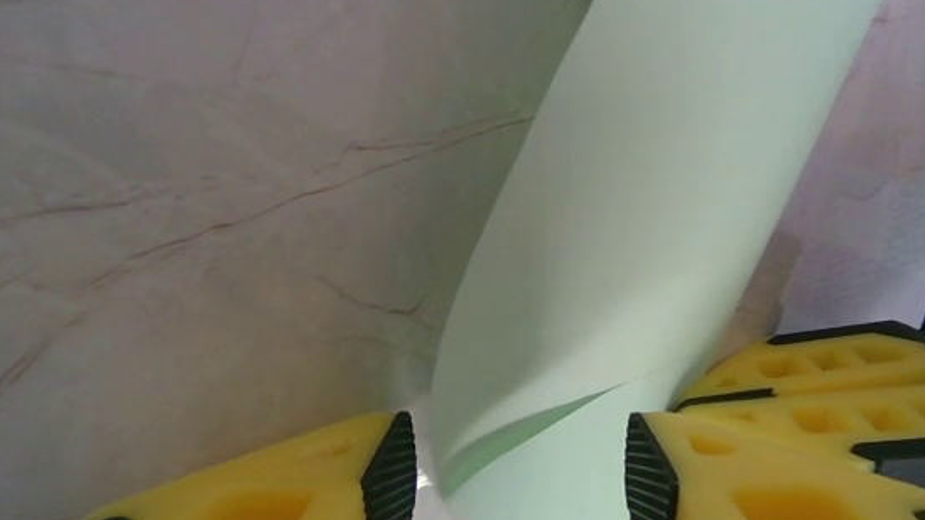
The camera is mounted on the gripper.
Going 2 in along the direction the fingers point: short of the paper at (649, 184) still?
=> No.
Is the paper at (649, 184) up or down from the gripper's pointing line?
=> Up.
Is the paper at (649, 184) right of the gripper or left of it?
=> Right.
